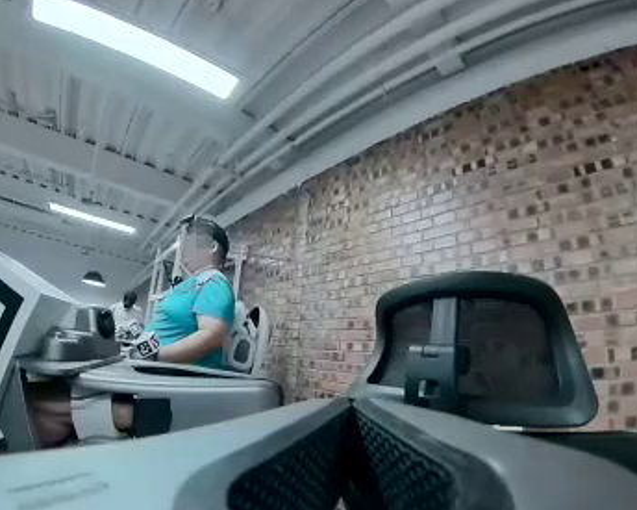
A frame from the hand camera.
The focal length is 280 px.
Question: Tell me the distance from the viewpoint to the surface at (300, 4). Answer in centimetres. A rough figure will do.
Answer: ~137 cm

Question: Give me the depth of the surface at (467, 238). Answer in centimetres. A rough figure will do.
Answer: ~114 cm

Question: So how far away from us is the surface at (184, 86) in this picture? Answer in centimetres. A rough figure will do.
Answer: ~198 cm

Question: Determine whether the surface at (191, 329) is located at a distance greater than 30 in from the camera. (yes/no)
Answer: yes

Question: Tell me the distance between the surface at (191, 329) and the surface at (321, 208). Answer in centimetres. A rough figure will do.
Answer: ~121 cm

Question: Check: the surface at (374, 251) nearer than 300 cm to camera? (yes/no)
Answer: yes

